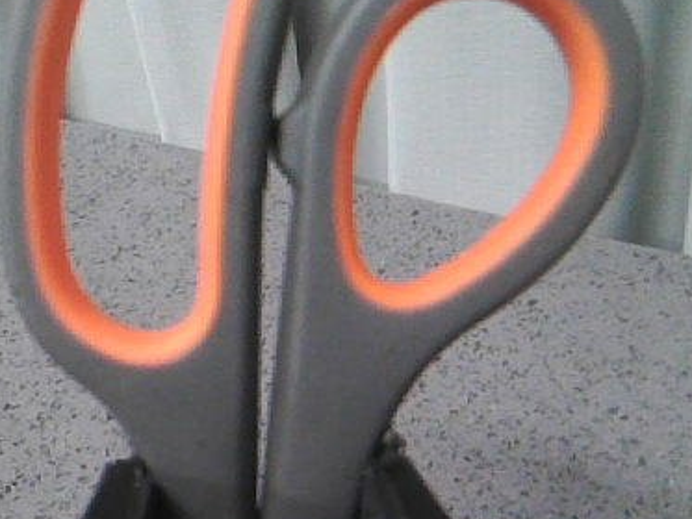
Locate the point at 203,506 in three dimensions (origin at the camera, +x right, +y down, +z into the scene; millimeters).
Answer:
(-18, 31, 110)

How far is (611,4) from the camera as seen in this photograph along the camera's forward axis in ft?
0.407

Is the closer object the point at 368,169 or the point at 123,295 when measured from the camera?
the point at 123,295

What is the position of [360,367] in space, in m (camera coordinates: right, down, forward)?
(0.002, 0.014, 0.121)

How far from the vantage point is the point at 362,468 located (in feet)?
0.355

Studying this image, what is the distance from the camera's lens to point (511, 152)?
1.203 ft

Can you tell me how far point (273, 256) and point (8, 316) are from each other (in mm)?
112

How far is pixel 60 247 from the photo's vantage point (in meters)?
0.113

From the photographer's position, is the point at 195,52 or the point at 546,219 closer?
the point at 546,219

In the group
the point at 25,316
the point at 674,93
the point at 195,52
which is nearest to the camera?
the point at 25,316

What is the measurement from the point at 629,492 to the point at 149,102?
27.7 cm

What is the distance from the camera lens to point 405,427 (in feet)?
0.949

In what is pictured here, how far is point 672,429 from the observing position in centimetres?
28.6

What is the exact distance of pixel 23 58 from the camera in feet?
0.367

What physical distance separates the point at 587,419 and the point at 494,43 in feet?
0.456

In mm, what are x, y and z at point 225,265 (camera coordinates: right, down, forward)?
(-15, 1, 113)

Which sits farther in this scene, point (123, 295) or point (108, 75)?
point (108, 75)

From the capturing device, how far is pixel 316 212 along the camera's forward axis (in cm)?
11.4

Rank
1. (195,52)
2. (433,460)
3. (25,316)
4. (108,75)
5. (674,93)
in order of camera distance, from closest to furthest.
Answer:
(25,316), (433,460), (674,93), (195,52), (108,75)

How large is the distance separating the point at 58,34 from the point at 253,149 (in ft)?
0.094

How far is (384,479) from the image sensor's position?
10.4cm
